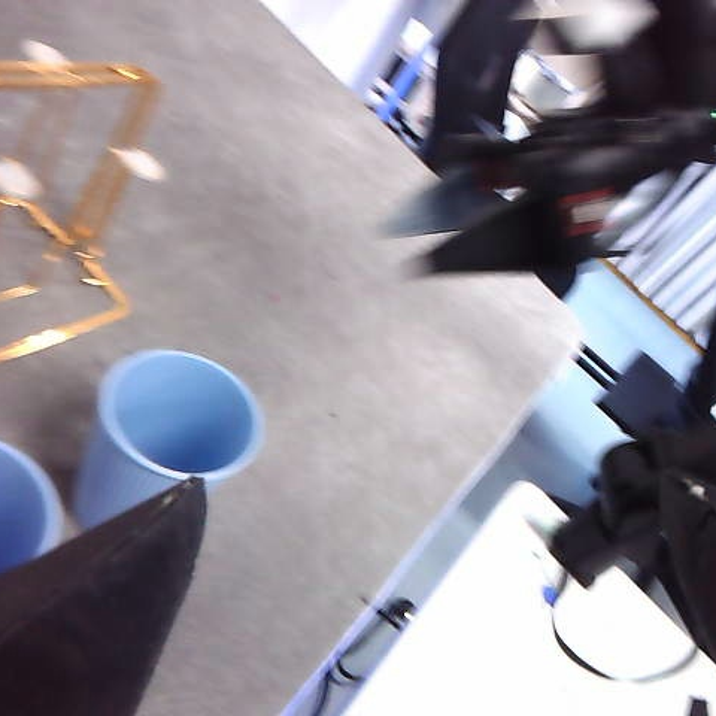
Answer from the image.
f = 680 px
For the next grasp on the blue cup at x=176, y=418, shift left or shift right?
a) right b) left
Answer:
b
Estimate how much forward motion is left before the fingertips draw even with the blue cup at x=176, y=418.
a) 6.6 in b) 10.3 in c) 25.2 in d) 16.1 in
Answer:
b
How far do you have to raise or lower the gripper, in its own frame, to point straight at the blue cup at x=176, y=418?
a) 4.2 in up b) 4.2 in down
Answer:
b
